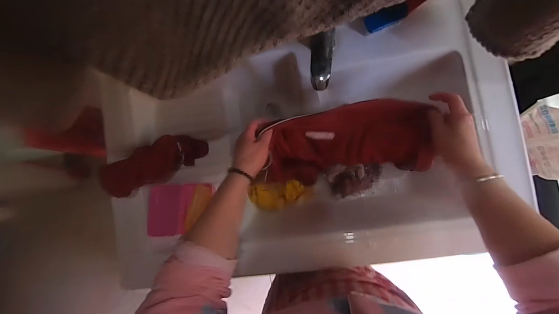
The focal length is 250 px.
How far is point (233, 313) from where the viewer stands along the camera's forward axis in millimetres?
1246

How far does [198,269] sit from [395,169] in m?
0.471

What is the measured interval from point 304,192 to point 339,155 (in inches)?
5.27

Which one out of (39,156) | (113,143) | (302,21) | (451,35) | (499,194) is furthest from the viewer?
(39,156)

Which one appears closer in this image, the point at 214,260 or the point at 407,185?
the point at 214,260

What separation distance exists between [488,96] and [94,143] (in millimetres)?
1037

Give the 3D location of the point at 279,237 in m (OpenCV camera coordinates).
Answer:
(0.001, 0.201, 0.624)

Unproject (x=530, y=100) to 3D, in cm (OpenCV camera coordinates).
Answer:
(97.0, -22.0, 97.0)

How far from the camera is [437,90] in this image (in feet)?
1.691

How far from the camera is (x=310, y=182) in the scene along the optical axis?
2.068 ft

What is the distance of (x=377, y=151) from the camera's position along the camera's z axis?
0.536 metres

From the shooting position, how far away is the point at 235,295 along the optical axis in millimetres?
1283

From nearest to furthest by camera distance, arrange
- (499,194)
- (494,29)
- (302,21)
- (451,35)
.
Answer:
(302,21) → (499,194) → (494,29) → (451,35)

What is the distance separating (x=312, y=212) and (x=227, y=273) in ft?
1.049

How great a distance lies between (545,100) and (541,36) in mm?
1039

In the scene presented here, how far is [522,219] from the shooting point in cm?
29.7

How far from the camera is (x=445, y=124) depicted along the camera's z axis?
0.403 m

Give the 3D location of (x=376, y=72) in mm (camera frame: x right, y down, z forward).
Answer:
(219, -191, 567)

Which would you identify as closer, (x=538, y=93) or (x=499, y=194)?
(x=499, y=194)

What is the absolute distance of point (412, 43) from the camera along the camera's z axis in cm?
50.0

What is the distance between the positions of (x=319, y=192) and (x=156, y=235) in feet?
1.279

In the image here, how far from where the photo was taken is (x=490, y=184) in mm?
334

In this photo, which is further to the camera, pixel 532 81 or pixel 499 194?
pixel 532 81
